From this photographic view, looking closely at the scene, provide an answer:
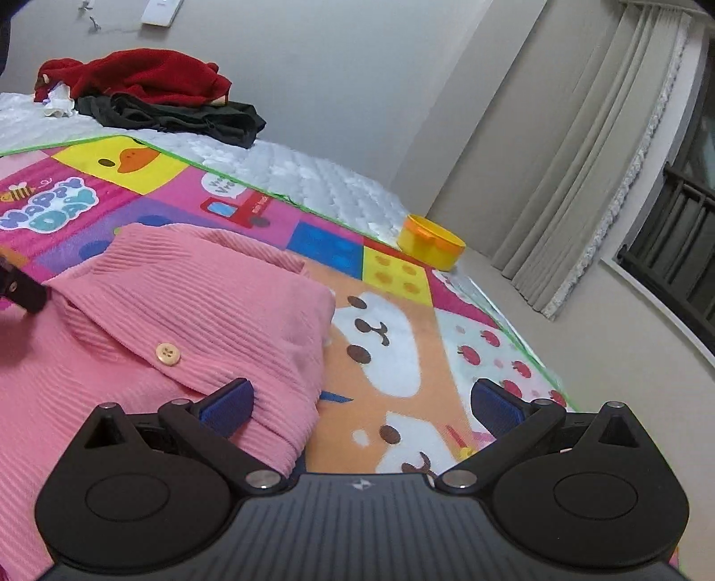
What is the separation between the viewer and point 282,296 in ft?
0.660

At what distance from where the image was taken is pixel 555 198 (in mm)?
1276

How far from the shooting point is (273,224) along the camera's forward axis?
1.368ft

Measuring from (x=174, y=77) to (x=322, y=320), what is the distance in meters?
0.885

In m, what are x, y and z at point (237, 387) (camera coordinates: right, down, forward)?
(-0.045, 0.031, 0.112)

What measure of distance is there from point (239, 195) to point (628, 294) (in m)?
1.364

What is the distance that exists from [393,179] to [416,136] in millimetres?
200

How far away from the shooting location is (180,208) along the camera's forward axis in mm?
347

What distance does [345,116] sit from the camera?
112.4 cm

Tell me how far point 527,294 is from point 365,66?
1162 mm

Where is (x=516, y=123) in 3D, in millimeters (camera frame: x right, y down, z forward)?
(703, -814, 1239)

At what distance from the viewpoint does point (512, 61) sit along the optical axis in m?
1.029

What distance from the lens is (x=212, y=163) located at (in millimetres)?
556

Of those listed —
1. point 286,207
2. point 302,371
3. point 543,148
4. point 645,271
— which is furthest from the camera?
point 543,148

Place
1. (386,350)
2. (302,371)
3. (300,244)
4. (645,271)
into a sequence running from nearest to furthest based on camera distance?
(302,371) < (386,350) < (300,244) < (645,271)

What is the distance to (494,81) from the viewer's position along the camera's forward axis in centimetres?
107.9

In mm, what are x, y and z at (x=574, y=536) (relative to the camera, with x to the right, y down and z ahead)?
(34, 38, 35)

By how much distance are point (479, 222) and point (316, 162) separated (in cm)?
88.3

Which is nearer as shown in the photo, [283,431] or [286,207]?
[283,431]

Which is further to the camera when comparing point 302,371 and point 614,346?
point 614,346

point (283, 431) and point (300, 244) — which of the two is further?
point (300, 244)

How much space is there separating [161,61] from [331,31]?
0.633 metres

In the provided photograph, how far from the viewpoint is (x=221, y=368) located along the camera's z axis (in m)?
0.149
